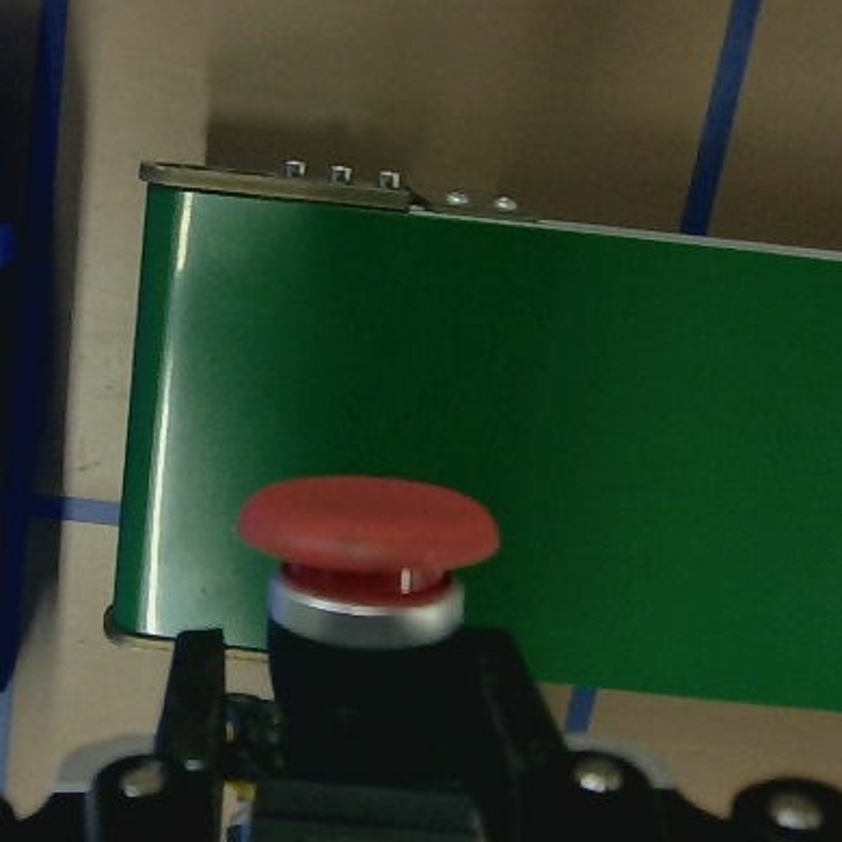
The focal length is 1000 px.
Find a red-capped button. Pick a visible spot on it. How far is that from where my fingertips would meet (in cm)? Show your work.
Where the fingertips would meet: at (357, 687), depth ≈ 16.0 cm
Red-capped button: at (344, 523), depth ≈ 16.6 cm
Forward = object depth − fingertip depth = 16.6 − 16.0 = 0.6 cm
Right of the fingertips ≈ -0.2 cm
Down from the fingertips ≈ -2.5 cm
Total distance = √(forward² + right² + down²) = √(0.6² + (-0.2)² + (-2.5)²) = 2.6 cm
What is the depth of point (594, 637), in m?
0.328
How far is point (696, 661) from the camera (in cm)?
32.9
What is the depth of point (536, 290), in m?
0.302
